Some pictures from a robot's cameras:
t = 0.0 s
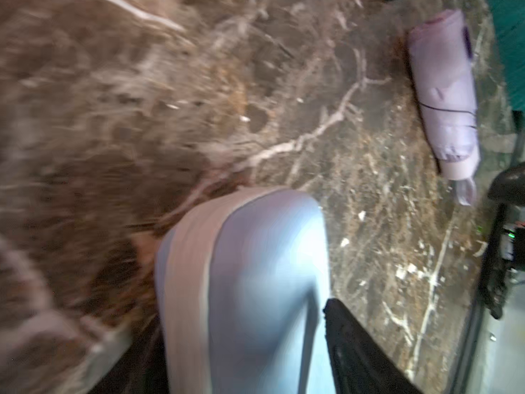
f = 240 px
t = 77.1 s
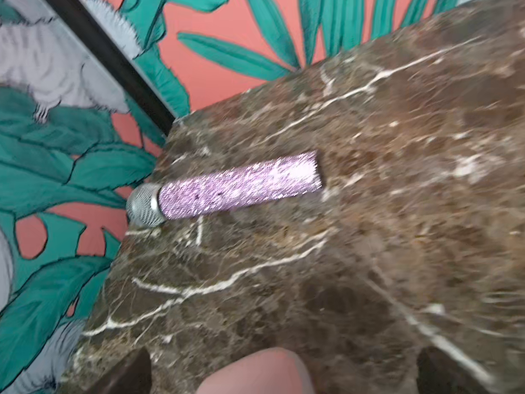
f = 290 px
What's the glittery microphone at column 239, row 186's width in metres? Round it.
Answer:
My estimate is 0.04 m.
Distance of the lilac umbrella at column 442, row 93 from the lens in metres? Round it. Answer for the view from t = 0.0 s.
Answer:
Close to 0.23 m.
